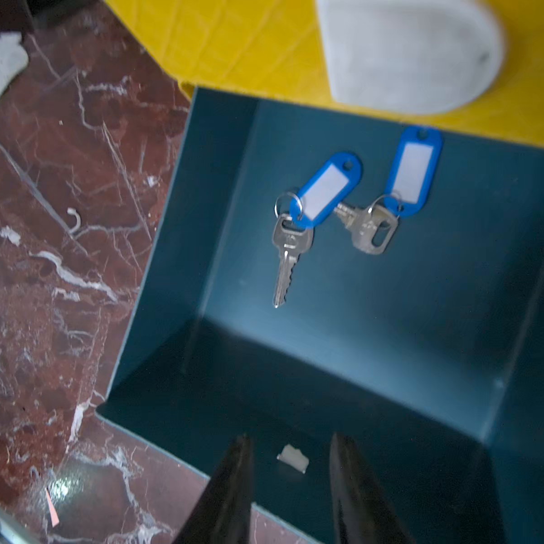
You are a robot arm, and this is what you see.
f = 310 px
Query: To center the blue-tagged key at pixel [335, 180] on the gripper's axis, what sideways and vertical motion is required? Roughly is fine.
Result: Right 0.03 m, then up 0.05 m
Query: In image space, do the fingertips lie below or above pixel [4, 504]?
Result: Above
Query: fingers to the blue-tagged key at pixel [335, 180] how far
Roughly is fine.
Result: Roughly 0.14 m
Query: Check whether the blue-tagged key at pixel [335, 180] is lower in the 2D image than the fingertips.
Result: No
